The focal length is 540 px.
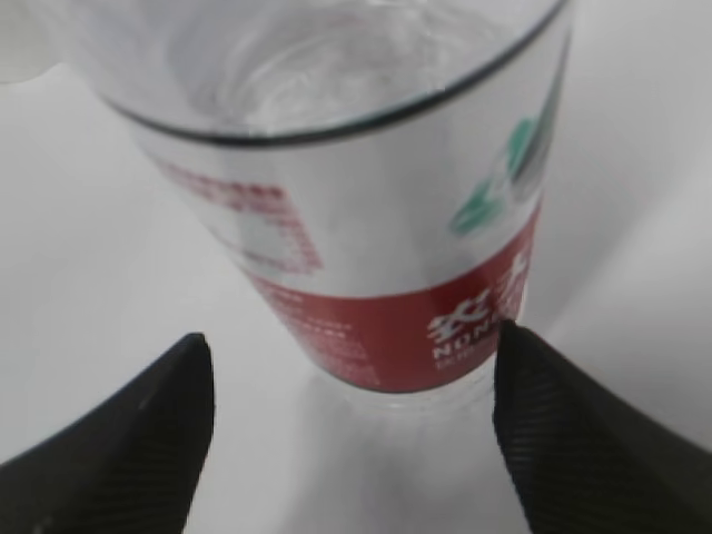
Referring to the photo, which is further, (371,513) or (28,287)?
(28,287)

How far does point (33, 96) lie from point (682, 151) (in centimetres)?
28.5

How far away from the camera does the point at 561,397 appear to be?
0.289 ft

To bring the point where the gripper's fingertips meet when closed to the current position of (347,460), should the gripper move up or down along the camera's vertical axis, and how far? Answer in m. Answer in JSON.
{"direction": "down", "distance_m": 0.035}

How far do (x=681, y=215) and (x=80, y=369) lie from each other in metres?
0.205

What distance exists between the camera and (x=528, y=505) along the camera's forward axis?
0.102 metres

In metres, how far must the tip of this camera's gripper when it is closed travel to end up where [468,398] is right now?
0.045

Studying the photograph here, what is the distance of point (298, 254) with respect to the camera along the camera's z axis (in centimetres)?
7.3

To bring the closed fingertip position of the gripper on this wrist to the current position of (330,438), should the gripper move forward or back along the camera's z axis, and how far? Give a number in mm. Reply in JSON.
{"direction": "forward", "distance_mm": 39}

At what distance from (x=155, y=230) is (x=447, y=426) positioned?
13.1 cm

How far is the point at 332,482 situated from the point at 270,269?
0.317 ft

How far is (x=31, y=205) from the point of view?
23.1cm

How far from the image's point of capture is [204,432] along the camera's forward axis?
0.365 ft

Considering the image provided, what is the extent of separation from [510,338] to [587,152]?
0.113 metres

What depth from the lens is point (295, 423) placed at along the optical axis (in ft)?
0.538

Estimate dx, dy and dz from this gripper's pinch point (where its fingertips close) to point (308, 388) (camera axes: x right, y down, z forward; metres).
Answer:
(-0.014, 0.018, 0.048)

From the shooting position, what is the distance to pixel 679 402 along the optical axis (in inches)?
5.89

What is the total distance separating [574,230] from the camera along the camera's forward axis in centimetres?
18.1

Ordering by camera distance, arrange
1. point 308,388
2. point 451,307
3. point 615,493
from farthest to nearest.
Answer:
point 308,388 → point 451,307 → point 615,493

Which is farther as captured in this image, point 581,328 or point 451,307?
point 581,328

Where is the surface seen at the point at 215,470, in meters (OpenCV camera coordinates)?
(-0.042, 0.066, 0.161)

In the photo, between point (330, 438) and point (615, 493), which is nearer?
point (615, 493)

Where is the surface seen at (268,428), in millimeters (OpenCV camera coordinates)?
(-27, 55, 165)

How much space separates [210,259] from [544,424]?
139mm

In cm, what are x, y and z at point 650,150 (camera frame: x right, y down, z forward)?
(10.2, -3.3, 19.2)

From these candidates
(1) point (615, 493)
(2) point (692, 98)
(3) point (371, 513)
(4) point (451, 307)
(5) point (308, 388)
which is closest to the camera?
(1) point (615, 493)

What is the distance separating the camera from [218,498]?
157 mm
